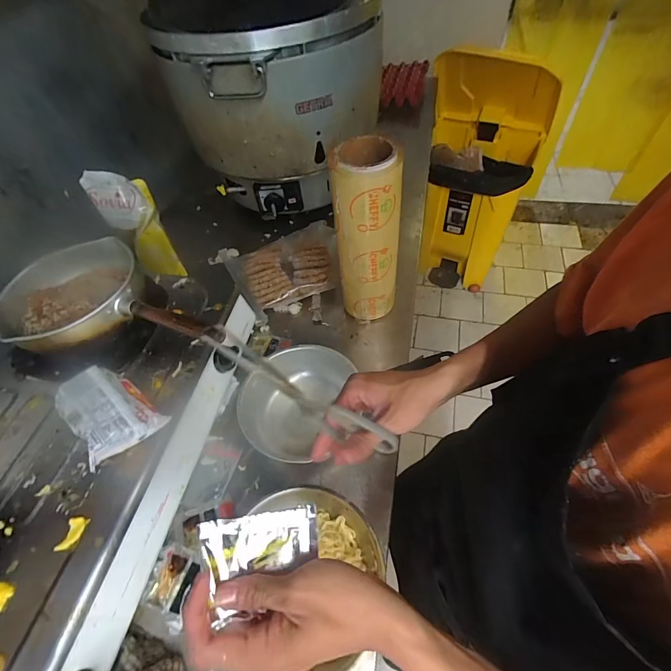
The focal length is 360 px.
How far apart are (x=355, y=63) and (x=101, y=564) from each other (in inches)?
34.35

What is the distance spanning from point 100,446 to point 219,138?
0.578 m

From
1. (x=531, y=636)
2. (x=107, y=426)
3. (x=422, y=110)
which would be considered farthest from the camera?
(x=422, y=110)

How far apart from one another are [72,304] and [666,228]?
0.673m

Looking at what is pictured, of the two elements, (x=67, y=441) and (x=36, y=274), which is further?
(x=36, y=274)

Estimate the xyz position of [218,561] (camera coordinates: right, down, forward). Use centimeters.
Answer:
(-8.7, 16.9, 26.9)

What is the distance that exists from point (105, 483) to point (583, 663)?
502mm

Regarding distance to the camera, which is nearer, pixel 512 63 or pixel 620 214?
pixel 512 63

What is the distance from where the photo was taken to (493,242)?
1534 mm

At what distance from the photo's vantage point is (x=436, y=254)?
1.701 metres

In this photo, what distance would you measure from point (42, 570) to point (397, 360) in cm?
56.1

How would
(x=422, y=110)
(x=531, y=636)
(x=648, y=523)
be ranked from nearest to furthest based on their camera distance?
1. (x=648, y=523)
2. (x=531, y=636)
3. (x=422, y=110)

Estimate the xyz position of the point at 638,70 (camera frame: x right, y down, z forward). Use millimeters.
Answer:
(1271, -1110, 1511)

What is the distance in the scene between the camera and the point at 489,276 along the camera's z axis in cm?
173.6

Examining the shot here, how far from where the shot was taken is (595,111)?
164.1cm

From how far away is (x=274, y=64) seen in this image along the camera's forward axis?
59.3 centimetres

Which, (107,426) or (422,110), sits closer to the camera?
(107,426)

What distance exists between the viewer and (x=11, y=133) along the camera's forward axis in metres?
0.635

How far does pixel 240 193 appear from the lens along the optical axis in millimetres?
869

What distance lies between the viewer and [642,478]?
19.4 centimetres

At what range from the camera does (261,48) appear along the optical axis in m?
0.567

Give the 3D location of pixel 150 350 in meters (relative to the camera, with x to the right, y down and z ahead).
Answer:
(-0.291, 0.023, 0.566)

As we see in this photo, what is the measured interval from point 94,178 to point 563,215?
6.855 ft
